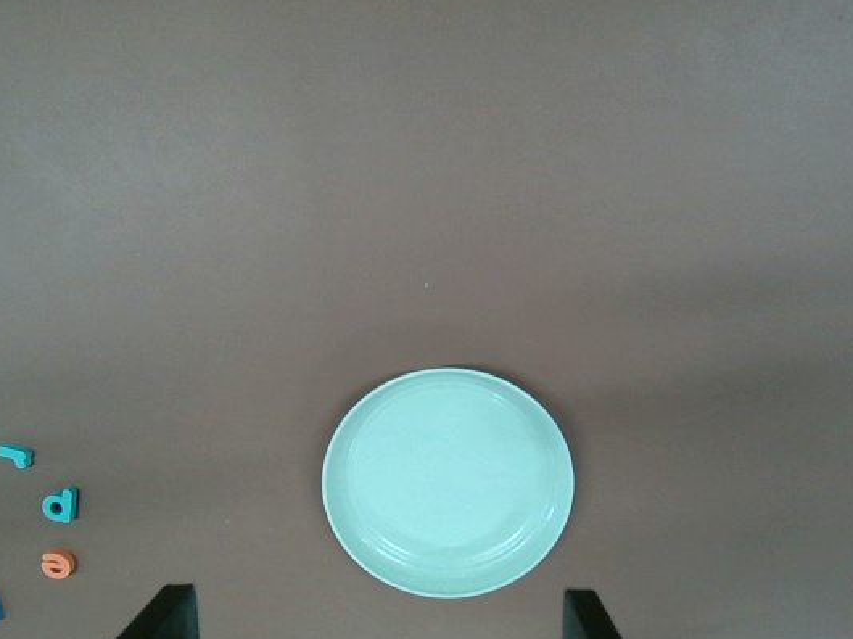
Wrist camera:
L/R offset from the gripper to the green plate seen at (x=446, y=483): 3.0 centimeters to the right.
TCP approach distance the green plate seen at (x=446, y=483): 34.1 centimeters.
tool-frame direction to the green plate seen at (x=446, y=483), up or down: Down.
